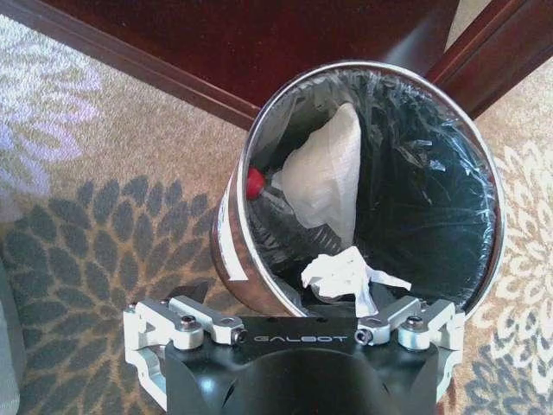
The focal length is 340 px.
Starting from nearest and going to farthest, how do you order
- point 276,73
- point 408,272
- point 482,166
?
1. point 482,166
2. point 408,272
3. point 276,73

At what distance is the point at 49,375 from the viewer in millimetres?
409

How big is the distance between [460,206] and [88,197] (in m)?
0.455

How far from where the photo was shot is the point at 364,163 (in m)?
0.384

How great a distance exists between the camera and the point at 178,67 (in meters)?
0.454

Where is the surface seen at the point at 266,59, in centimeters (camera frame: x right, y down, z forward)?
(-1.0, -21.9, 48.9)

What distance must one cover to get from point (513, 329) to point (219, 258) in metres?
0.526

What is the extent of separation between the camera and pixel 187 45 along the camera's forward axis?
464 millimetres

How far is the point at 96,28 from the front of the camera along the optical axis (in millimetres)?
438

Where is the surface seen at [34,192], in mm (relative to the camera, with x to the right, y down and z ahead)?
(-319, -23, 447)

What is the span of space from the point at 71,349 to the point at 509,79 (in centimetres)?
58.4

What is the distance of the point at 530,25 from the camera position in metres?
0.289

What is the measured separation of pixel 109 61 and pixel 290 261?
394mm

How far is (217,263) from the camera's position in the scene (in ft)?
1.521

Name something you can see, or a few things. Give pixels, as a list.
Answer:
- trash bin (260, 295)

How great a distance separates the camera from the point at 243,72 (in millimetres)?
476

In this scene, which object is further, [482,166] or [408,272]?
[408,272]

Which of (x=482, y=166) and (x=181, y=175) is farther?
(x=181, y=175)
